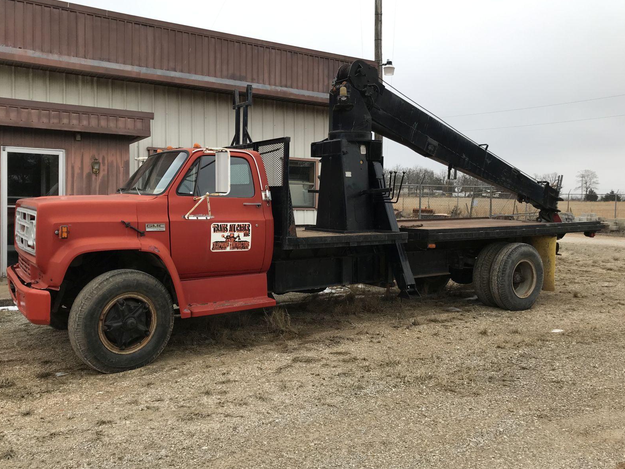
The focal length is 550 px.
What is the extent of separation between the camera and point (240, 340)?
6.54 m

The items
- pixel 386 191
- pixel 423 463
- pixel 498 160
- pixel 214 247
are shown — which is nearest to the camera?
pixel 423 463

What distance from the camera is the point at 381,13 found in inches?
650

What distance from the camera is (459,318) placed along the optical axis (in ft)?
26.0

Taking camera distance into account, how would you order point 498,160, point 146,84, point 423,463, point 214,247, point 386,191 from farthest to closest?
1. point 146,84
2. point 498,160
3. point 386,191
4. point 214,247
5. point 423,463

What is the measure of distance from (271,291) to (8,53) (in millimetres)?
6939

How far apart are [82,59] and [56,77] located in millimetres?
603

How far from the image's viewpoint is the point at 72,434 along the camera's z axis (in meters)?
4.00

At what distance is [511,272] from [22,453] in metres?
6.99

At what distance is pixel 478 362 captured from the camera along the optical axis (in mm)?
5767

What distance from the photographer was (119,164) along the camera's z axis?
10.7 m

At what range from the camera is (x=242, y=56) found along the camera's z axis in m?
12.6

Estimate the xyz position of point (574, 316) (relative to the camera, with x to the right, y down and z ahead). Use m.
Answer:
(3.84, 1.20, 8.05)

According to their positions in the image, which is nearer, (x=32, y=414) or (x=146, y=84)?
(x=32, y=414)

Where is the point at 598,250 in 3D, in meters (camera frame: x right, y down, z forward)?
(9.45, 0.53, 18.18)

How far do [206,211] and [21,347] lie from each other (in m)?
2.66

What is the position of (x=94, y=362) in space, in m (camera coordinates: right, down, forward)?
(-2.07, 1.21, 5.23)

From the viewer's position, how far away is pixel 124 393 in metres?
4.84

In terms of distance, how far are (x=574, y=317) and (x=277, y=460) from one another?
235 inches

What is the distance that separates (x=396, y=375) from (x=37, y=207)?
3.79m

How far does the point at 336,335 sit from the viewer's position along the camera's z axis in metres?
6.87

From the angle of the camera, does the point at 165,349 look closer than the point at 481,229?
Yes

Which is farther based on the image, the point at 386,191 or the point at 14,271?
the point at 386,191
